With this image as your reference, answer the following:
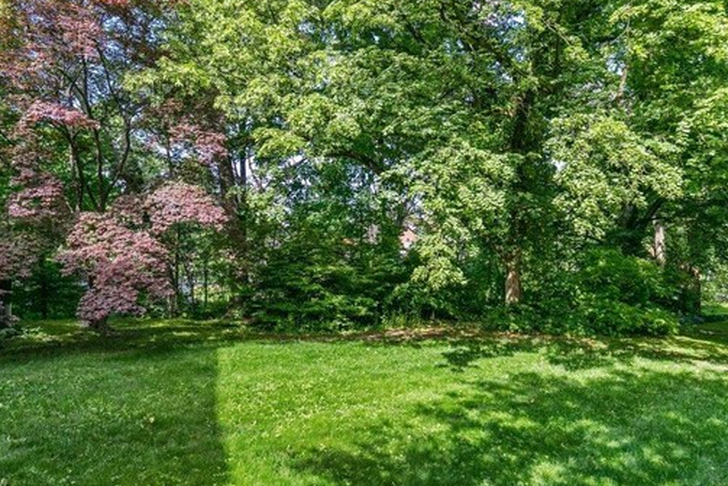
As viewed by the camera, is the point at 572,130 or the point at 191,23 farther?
the point at 191,23

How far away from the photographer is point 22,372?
22.9 ft

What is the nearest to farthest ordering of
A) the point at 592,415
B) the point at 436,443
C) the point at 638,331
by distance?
1. the point at 436,443
2. the point at 592,415
3. the point at 638,331

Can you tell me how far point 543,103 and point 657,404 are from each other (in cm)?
608

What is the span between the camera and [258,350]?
870cm

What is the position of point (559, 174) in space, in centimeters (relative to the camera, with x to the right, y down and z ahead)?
(347, -121, 817)

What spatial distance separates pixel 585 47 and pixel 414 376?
27.4 ft

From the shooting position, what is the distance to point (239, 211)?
1152cm

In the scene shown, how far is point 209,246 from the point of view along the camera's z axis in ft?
35.7

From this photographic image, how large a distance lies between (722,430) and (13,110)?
1236 centimetres

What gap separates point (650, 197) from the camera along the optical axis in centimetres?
1313

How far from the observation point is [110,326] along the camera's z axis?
38.6 feet

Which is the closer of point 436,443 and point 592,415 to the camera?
point 436,443

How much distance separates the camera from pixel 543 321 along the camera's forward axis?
1099 cm

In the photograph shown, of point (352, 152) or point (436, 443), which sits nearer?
point (436, 443)

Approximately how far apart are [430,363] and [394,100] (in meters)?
5.13

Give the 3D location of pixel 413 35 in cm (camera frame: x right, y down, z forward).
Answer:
(113, -478, 1075)

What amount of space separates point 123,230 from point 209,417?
4.45 m

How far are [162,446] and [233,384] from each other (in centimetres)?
219

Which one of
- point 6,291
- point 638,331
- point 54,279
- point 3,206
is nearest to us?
point 6,291

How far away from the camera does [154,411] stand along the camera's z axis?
5.20 meters

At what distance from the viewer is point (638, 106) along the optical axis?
9297 millimetres

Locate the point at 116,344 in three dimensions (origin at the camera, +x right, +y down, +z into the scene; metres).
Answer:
(-5.15, 2.13, 9.29)
